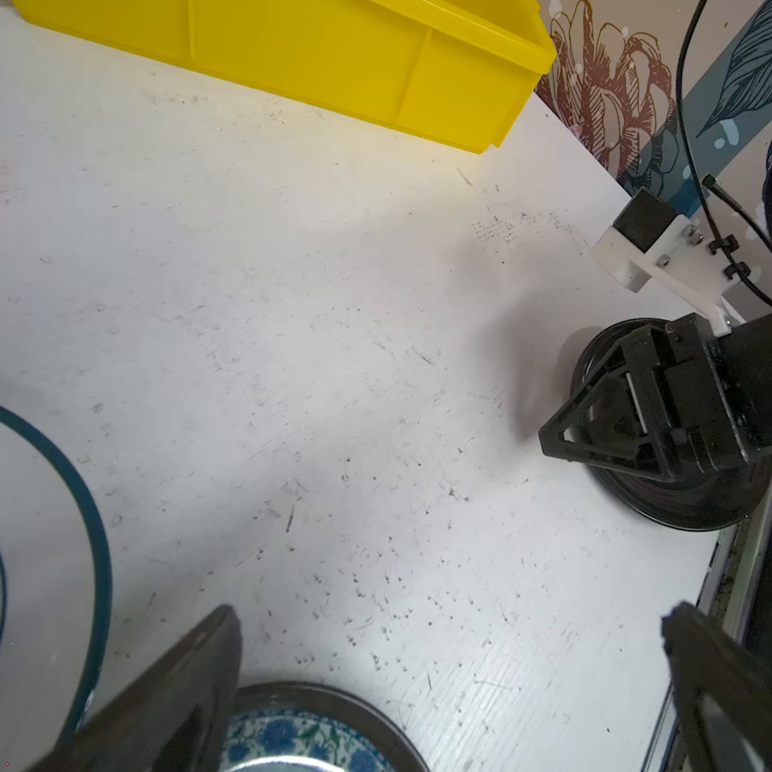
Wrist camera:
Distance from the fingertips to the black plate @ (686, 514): 26.5 centimetres.
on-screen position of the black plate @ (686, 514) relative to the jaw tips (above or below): Above.
